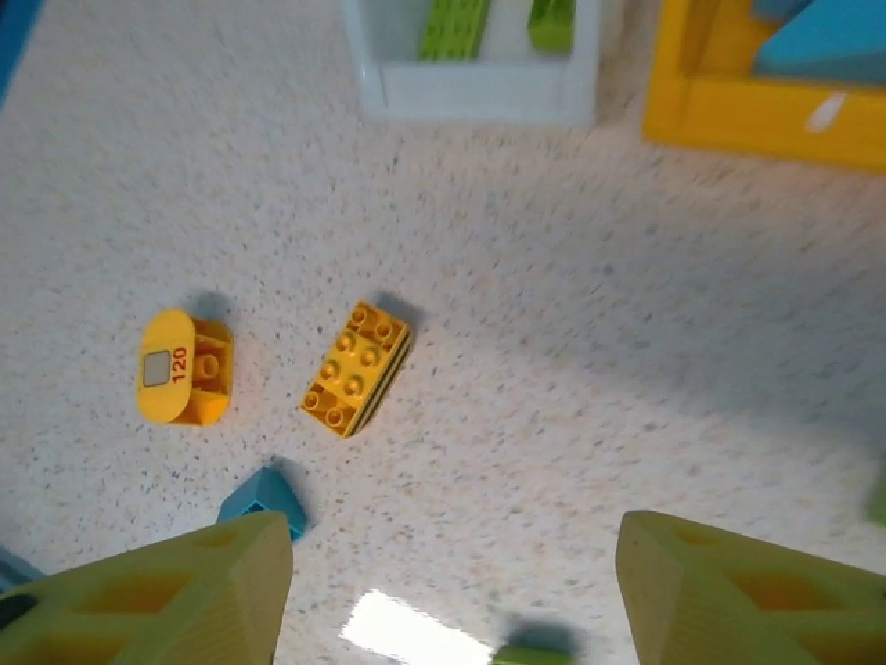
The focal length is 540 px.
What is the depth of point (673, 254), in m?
0.25
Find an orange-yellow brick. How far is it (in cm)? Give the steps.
Pixel: (356, 369)
Edge pixels: (327, 426), (389, 315)
Size in the image = sqrt((389 - 327)**2 + (426 - 315)**2) = 127 px
True size ~ 6.2 cm
Distance = focal length * true size / size in the image = 540 * 6.2 / 127 = 26.4 cm
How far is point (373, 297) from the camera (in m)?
0.29
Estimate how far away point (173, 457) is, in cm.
31.8
